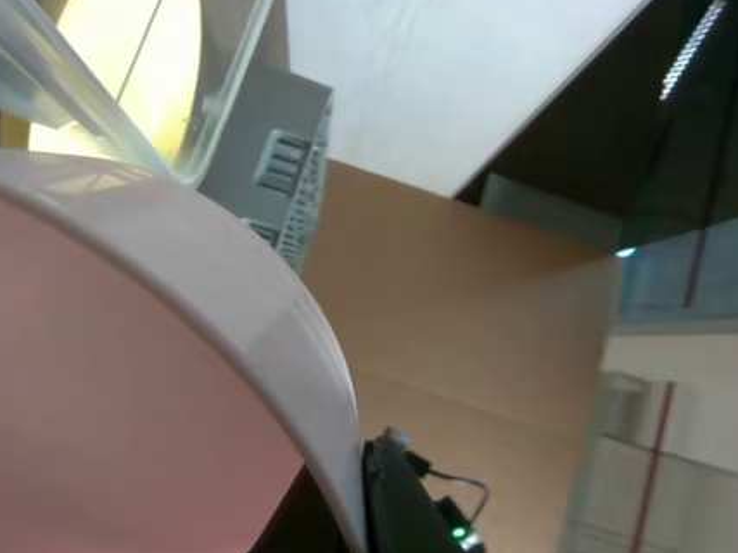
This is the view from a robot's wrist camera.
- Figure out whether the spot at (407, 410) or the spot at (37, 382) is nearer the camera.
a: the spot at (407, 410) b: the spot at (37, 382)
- b
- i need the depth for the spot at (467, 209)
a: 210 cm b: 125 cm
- b
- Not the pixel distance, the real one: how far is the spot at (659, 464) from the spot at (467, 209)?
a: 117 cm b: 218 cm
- b
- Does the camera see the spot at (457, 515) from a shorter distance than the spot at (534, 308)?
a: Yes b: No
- a
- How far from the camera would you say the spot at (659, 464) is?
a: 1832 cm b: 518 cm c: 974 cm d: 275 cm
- d
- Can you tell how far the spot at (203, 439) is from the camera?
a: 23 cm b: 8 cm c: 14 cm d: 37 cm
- c
